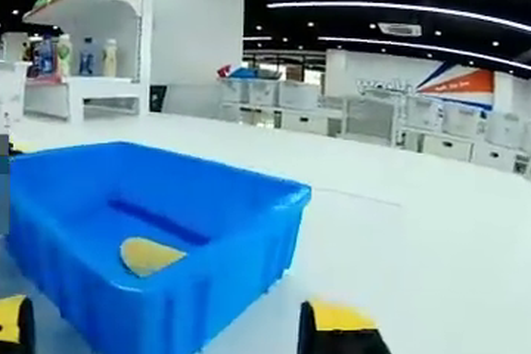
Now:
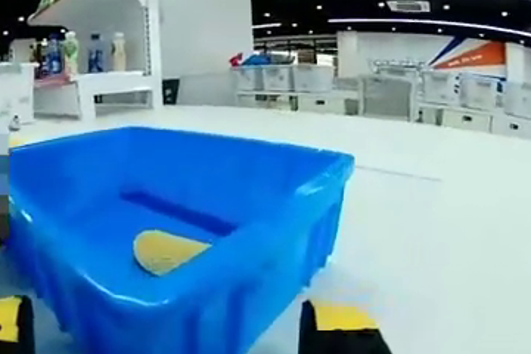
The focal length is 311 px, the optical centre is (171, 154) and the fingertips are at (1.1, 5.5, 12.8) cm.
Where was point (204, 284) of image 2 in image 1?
[180, 286]
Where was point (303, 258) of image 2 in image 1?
[262, 270]
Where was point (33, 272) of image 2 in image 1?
[37, 266]
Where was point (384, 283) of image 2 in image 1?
[334, 296]
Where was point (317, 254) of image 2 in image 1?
[275, 267]
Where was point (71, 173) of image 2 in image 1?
[66, 180]
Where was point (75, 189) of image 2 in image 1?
[70, 195]
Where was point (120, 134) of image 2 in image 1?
[109, 148]
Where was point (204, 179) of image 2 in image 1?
[184, 195]
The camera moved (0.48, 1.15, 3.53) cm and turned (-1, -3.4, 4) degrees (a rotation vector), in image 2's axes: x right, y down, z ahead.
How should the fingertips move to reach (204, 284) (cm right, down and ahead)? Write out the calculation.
Match in image 1: (180, 286)
Lens distortion: too large to triangulate
Depth by eye ≈ 7.5 cm
Right of the camera ≈ 0.8 cm
Down from the camera ≈ 3.3 cm
From the fingertips = (right, down, depth) - fingertips = (0.8, 3.3, 7.5) - (1.1, 5.5, 12.8) = (-0.3, -2.2, -5.3) cm
Between the fingers? no
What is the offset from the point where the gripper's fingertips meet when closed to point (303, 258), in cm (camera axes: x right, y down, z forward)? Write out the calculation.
Match in image 1: (262, 270)
Lens distortion: too large to triangulate
Depth by eye ≈ 13.7 cm
Right of the camera ≈ 6.4 cm
Down from the camera ≈ 5.1 cm
From the fingertips = (right, down, depth) - fingertips = (6.4, 5.1, 13.7) - (1.1, 5.5, 12.8) = (5.3, -0.4, 0.9) cm
Between the fingers? no
